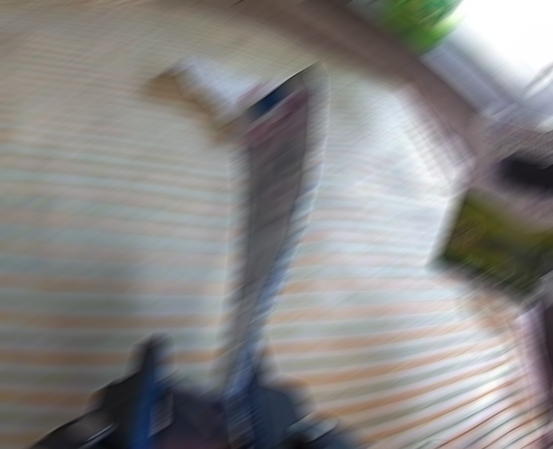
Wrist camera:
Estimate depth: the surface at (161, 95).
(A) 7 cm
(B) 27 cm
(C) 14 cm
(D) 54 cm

B

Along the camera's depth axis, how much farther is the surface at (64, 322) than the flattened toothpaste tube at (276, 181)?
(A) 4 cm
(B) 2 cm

A

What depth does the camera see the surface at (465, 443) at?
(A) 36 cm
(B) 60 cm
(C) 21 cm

C

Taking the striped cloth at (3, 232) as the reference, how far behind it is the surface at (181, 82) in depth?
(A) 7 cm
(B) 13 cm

B

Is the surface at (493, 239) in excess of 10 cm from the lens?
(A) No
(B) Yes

B

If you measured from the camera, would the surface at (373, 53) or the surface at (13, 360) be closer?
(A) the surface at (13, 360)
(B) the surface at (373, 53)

A

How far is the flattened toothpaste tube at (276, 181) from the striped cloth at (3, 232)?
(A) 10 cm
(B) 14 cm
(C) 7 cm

B

